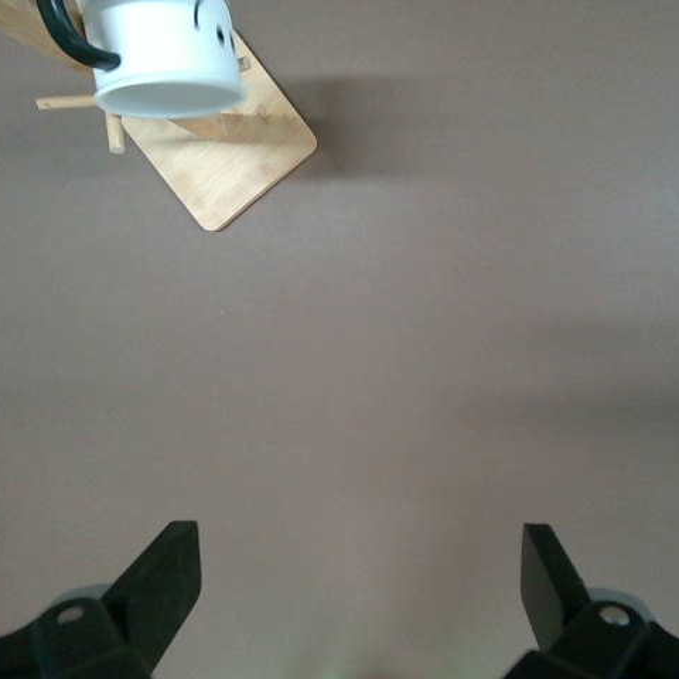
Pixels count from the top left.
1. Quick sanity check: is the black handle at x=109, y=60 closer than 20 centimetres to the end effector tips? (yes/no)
No.
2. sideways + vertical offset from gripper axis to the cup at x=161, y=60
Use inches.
Move the gripper 4.8 inches left and 8.3 inches up.
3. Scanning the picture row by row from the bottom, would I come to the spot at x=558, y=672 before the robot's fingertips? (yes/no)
Yes.
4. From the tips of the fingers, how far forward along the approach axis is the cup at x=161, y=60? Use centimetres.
Something like 16.3 centimetres.
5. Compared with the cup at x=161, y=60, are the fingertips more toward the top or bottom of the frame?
The fingertips are closer to the bottom edge than the cup at x=161, y=60.
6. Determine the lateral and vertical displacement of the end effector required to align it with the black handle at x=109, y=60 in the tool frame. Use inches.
Go 5.8 inches left and 8.2 inches up.
